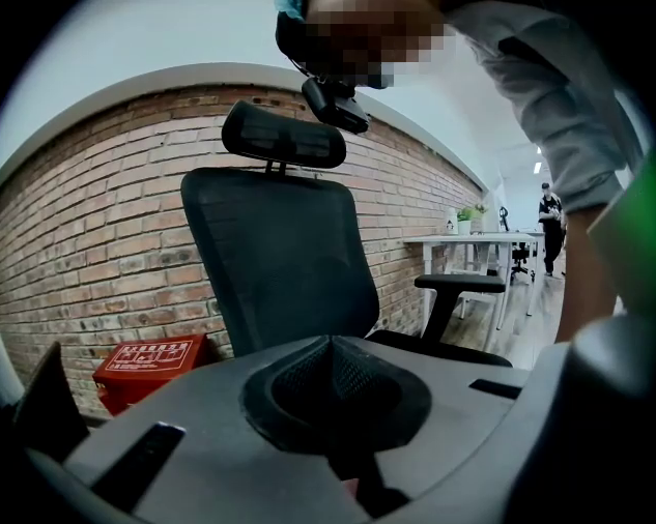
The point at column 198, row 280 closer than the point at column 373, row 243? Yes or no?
Yes

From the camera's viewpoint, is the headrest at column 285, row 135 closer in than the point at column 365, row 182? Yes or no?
Yes

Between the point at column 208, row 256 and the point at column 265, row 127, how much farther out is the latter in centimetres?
4.9 centimeters

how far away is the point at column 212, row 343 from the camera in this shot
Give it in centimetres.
47.7 centimeters

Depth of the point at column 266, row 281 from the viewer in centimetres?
37.6 centimeters

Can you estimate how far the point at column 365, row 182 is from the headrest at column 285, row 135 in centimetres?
54.8 centimeters

